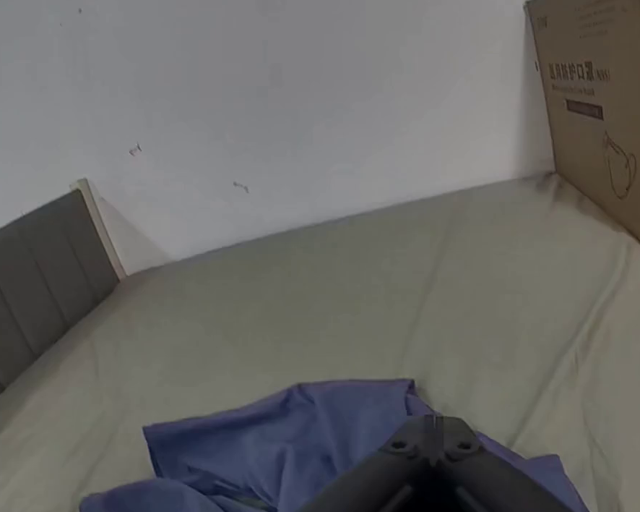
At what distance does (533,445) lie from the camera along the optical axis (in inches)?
12.26

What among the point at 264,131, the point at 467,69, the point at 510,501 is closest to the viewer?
the point at 510,501

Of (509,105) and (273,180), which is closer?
(509,105)

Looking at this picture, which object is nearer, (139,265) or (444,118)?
(444,118)

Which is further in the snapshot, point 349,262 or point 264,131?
point 264,131

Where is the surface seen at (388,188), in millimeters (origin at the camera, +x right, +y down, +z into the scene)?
(194, -194, 1157)

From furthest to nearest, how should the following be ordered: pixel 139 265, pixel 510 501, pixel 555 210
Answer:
pixel 139 265 → pixel 555 210 → pixel 510 501

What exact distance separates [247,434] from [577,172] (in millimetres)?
882

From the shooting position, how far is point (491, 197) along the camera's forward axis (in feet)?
3.184

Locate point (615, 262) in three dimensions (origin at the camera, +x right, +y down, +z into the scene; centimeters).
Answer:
(44.4, 1.2, 51.2)

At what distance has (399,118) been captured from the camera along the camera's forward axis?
3.541 feet

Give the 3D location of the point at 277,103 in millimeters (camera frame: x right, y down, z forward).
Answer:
(-137, -431, 1136)

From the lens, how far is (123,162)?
4.302 feet

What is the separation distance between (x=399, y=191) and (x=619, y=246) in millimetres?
681

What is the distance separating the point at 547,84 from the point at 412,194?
489mm

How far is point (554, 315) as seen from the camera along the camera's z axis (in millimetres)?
464

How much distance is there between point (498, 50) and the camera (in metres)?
0.943

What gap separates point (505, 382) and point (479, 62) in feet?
2.965

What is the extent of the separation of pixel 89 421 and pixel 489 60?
121.2cm

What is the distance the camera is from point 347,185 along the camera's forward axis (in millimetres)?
1181

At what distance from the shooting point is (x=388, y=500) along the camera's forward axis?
7.3cm

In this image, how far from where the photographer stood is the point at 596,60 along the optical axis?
564 millimetres
